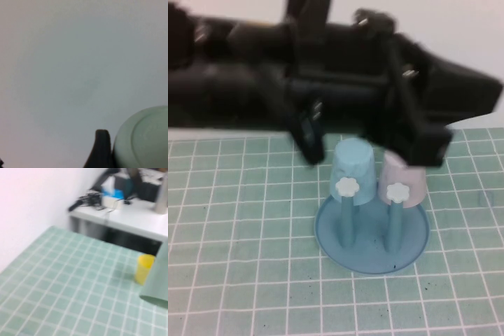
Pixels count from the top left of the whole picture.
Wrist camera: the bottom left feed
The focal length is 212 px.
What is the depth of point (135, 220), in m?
1.07
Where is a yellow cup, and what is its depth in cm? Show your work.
Location: (144, 267)
Endpoints: (136, 281), (148, 254)
Size in pixels = √((148 − 136)² + (281 − 254)²) = 30 px
Real size ≈ 9.9 cm
Depth = focal length × real size / size in pixels = 212 × 9.9 / 30 = 70.0 cm
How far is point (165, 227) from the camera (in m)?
1.06
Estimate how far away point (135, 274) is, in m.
0.71
